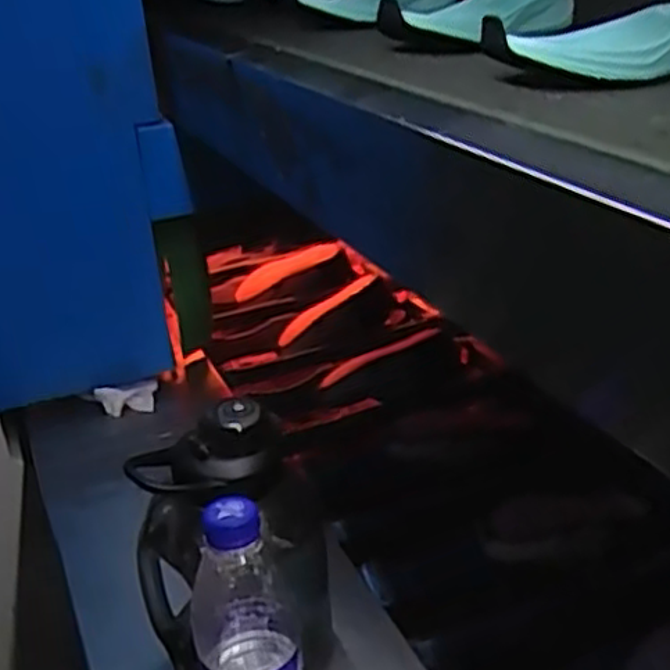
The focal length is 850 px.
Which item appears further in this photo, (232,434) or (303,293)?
(303,293)

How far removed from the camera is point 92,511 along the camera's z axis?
86.5 centimetres

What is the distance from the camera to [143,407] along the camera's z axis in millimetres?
1064

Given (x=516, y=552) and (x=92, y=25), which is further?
(x=516, y=552)

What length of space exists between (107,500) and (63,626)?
16.08 inches

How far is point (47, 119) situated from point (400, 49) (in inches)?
17.42

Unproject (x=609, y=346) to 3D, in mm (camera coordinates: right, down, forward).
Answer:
(174, 7, 532)

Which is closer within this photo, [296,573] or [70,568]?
[296,573]

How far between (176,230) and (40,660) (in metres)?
0.644

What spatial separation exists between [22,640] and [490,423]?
2.416ft

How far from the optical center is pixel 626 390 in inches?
21.99

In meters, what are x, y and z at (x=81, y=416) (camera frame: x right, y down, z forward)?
(-0.313, 0.101, 1.051)

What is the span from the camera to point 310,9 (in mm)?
842

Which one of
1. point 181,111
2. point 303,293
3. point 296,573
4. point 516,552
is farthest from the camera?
point 303,293

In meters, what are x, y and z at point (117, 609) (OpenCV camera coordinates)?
(-0.181, 0.228, 0.698)

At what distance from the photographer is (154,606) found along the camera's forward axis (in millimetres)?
658

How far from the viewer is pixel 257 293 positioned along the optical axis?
151.8 cm

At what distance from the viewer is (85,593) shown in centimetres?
73.3

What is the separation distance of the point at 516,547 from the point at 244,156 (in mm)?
432

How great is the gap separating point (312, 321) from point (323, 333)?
34 millimetres

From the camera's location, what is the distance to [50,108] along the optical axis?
925mm

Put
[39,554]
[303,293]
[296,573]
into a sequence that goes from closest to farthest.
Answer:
1. [296,573]
2. [39,554]
3. [303,293]

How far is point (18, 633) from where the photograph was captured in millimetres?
1178
